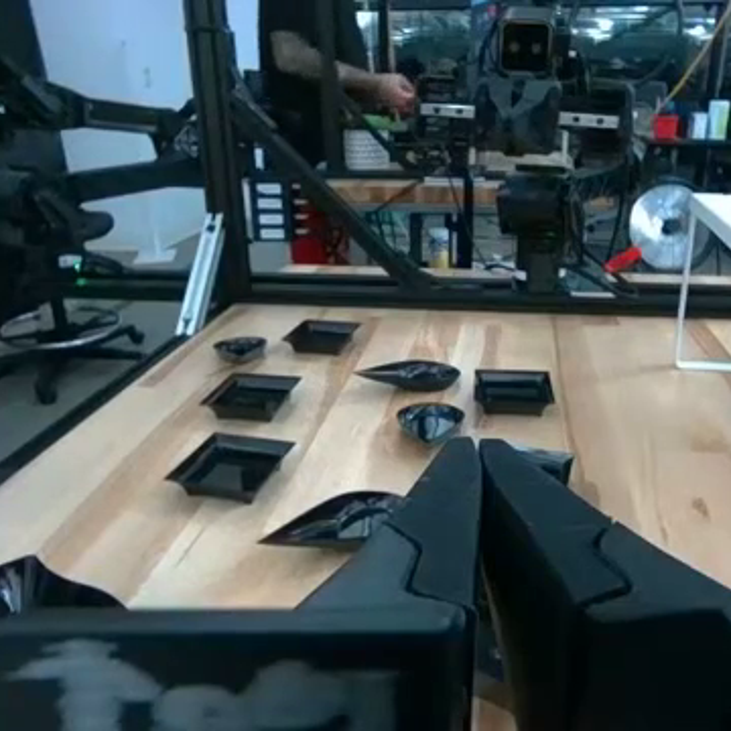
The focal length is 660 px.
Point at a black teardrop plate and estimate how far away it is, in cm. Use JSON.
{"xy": [423, 376], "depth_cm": 56.9}
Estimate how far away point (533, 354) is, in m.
0.64
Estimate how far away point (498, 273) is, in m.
0.87
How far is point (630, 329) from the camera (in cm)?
70.6
